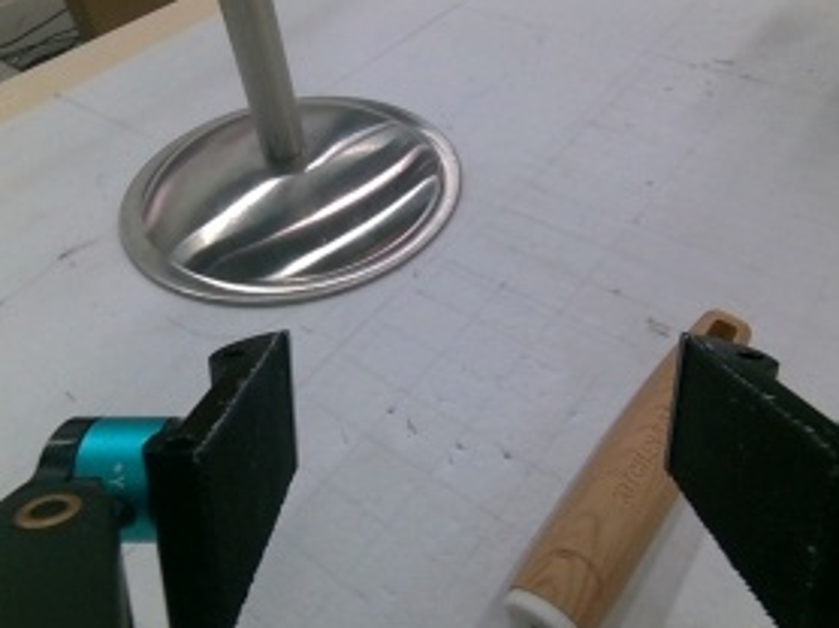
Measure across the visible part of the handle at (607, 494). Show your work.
Real size: about 2.3 cm
Edge pixels: (577, 475), (656, 525)
Apparent size = sqrt((656 - 577)^2 + (525 - 475)^2) = 93 px
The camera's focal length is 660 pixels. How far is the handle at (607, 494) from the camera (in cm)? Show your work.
Depth = focal length * real size / apparent size = 660 * 2.3 / 93 = 16.3 cm
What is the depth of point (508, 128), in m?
0.314
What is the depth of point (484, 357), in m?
0.221
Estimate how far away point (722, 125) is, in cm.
30.7
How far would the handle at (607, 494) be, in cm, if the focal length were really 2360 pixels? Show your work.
Depth = focal length * real size / apparent size = 2360 * 2.3 / 93 = 58.4 cm
